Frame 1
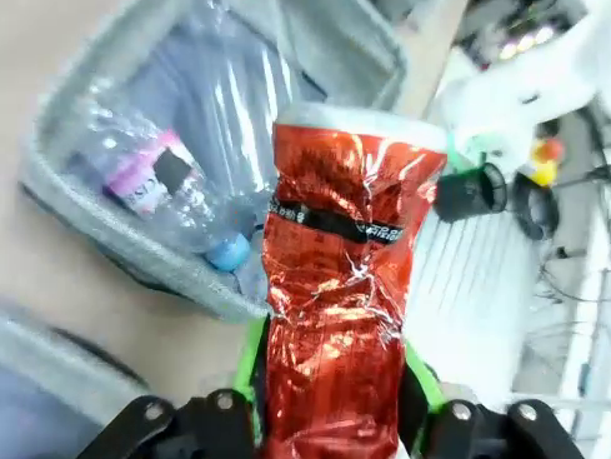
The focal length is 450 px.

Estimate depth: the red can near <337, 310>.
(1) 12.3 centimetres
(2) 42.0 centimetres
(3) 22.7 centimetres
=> 1
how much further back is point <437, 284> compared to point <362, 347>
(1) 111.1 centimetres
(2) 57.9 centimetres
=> 2
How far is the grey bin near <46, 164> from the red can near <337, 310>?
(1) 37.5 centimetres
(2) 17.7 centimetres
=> 2
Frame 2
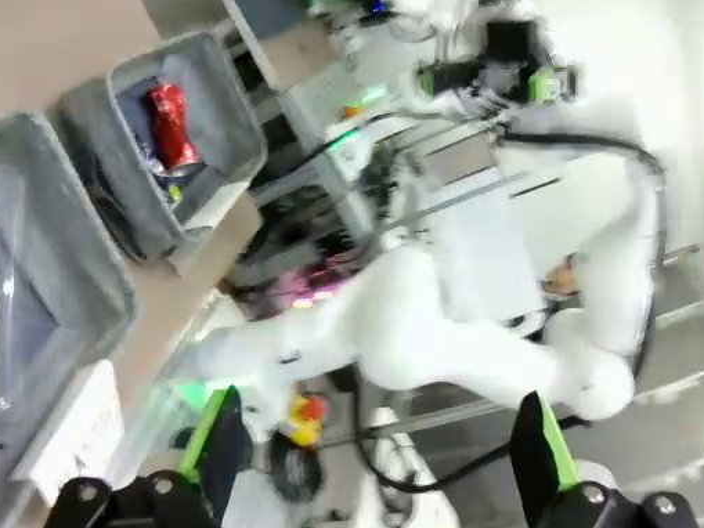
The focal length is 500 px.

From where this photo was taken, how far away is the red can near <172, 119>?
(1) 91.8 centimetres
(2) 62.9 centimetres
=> 2
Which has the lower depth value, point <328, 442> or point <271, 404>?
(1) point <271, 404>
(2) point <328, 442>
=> 1
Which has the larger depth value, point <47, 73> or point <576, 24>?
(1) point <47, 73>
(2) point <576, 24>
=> 2
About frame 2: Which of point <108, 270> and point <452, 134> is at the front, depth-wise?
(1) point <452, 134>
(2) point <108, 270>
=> 2
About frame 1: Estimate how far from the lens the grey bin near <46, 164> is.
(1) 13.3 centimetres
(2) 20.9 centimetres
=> 2
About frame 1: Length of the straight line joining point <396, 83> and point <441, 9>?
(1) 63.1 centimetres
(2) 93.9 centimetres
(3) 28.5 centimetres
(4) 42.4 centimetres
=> 3
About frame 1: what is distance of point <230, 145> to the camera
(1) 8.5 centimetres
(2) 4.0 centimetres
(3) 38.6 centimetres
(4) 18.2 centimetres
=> 3
